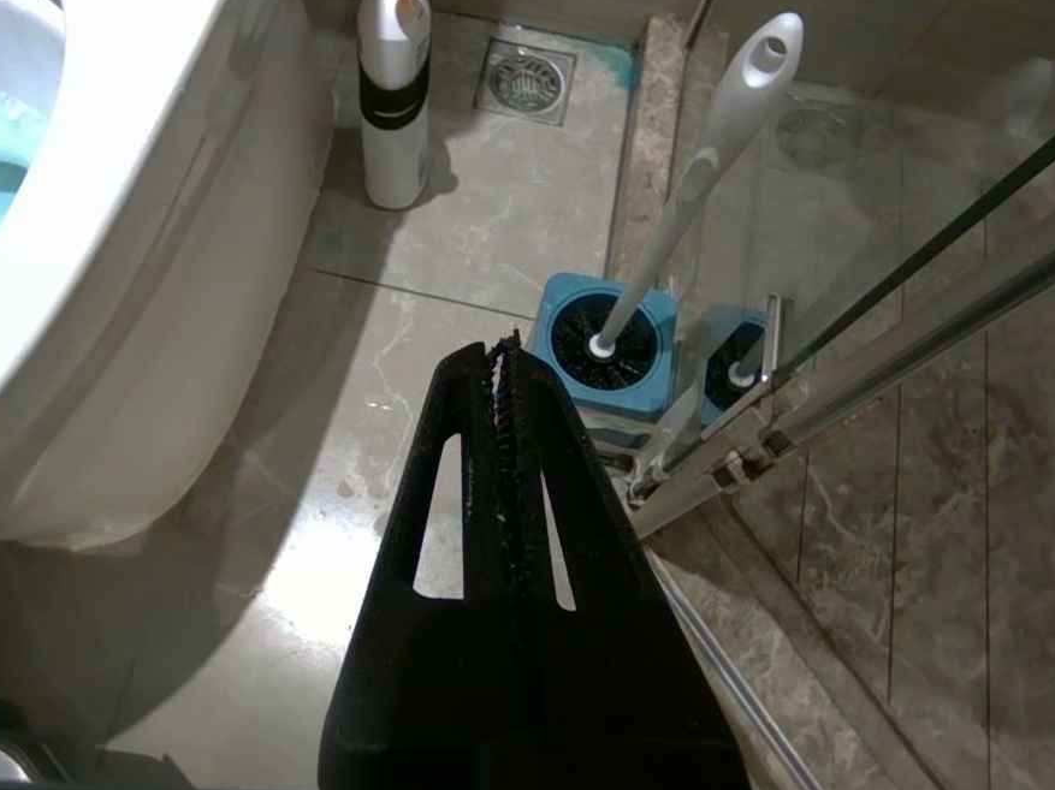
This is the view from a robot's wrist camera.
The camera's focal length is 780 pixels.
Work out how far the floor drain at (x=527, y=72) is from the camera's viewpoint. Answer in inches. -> Roughly 33.4 inches from the viewpoint.
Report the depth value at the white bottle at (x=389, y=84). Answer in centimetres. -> Close to 62.3 centimetres.
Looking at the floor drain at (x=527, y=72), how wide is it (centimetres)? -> About 9.4 centimetres across.
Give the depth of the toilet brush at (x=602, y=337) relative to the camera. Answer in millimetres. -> Roughly 551 millimetres.
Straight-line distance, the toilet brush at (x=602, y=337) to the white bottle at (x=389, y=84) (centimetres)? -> I get 27.0 centimetres.
